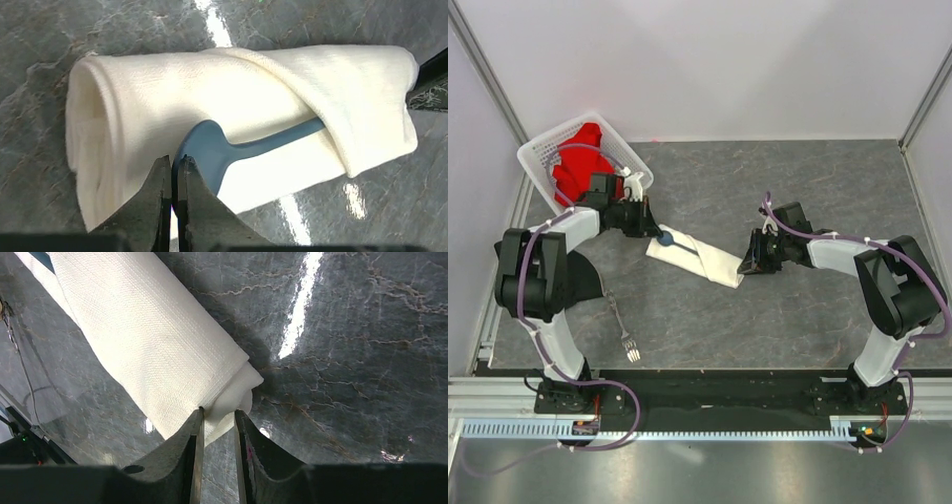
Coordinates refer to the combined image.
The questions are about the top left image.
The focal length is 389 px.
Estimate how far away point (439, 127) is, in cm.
35.8
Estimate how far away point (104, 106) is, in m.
0.143
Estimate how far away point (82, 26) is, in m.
0.171
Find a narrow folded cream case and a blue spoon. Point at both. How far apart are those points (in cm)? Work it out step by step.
Narrow folded cream case: pixel (254, 97), depth ~ 18.9 cm
Blue spoon: pixel (205, 151), depth ~ 15.9 cm
Gap in the image plane ~ 3.5 cm
Depth gap = 18.9 - 15.9 = 3.0 cm
Distance = sqrt(gap in the image plane**2 + depth gap**2) = sqrt(3.5**2 + 3.0**2) = 4.6 cm
